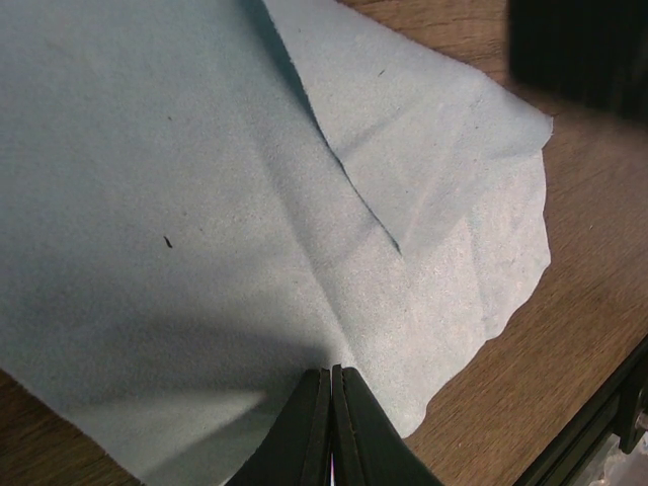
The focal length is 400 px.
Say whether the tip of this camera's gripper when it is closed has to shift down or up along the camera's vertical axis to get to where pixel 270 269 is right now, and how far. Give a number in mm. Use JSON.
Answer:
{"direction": "up", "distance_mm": 30}

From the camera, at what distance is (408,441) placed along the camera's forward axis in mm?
129

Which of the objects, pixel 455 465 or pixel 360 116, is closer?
pixel 360 116

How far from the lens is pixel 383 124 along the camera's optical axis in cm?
8.6

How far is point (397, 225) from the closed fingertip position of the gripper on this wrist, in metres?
0.043

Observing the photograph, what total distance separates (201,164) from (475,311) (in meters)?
0.100

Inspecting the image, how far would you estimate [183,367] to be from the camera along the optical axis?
2.92 inches

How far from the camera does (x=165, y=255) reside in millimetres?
67

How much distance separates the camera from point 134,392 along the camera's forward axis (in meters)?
0.070

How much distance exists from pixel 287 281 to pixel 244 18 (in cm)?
4.8

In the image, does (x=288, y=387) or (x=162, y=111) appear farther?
(x=288, y=387)

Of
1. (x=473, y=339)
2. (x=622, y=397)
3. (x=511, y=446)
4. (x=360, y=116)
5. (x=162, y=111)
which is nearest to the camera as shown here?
(x=162, y=111)

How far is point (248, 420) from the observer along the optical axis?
87mm

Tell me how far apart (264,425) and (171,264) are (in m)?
0.045

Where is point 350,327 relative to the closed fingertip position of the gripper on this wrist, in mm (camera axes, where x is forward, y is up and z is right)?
(2, 15, 5)

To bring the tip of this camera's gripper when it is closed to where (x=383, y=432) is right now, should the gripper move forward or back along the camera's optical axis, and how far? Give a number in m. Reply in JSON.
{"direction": "back", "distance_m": 0.033}

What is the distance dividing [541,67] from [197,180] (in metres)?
0.054

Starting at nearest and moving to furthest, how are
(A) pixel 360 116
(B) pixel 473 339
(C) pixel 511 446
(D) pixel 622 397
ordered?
(A) pixel 360 116 < (B) pixel 473 339 < (C) pixel 511 446 < (D) pixel 622 397

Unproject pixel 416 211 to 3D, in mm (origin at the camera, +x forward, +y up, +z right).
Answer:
(99, 9, 22)

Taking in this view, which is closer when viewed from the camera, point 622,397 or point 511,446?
point 511,446

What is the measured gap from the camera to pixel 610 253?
0.622 ft

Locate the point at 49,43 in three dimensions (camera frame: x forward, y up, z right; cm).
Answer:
(5.1, 2.7, -3.6)

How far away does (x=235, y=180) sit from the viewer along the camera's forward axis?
0.070m

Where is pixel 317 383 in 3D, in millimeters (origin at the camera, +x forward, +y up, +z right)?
(82, -28, -2)

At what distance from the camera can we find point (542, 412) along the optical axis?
0.192m

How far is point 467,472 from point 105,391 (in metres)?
0.149

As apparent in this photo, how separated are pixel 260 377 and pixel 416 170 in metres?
0.059
